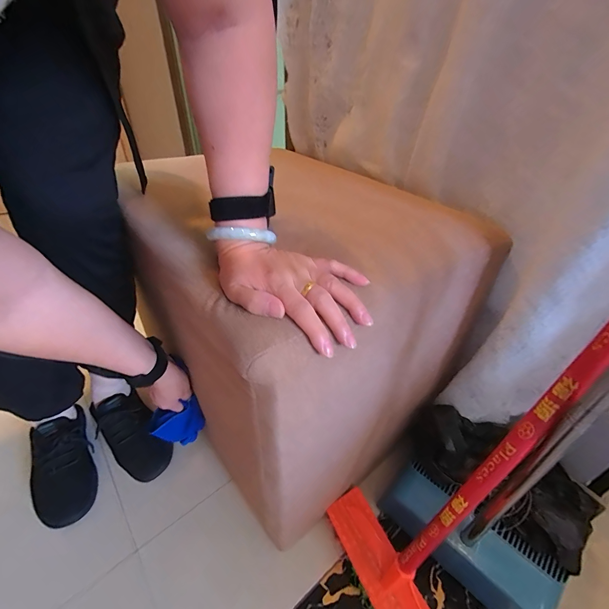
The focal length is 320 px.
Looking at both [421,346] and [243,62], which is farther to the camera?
[421,346]

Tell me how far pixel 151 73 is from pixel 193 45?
1119 millimetres

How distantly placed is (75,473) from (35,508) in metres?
0.07

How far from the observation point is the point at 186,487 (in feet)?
1.81

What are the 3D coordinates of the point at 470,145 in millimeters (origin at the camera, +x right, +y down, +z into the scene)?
(235, -225, 451)

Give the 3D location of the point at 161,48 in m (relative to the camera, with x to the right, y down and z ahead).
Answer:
(-0.478, -0.855, 1.064)

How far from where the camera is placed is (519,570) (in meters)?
0.41

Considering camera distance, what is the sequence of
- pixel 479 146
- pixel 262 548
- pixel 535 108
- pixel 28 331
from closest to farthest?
pixel 28 331 → pixel 535 108 → pixel 479 146 → pixel 262 548

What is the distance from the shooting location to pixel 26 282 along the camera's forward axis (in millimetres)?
271

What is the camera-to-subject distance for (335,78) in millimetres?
576

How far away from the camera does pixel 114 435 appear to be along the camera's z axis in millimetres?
570

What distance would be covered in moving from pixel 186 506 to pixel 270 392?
1.388 feet

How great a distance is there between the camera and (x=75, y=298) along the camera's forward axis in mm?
329

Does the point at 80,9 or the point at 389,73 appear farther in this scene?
the point at 389,73

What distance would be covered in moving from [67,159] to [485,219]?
1.806 ft

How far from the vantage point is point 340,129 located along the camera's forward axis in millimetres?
614

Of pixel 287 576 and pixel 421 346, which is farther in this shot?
pixel 287 576

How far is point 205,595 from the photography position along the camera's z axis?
1.467 feet

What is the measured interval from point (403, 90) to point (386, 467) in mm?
622

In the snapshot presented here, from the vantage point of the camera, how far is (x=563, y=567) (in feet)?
1.31

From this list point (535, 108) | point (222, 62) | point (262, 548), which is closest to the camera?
point (222, 62)

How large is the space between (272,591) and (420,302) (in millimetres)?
457

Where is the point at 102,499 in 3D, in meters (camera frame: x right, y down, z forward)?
(-0.339, 0.327, 0.535)
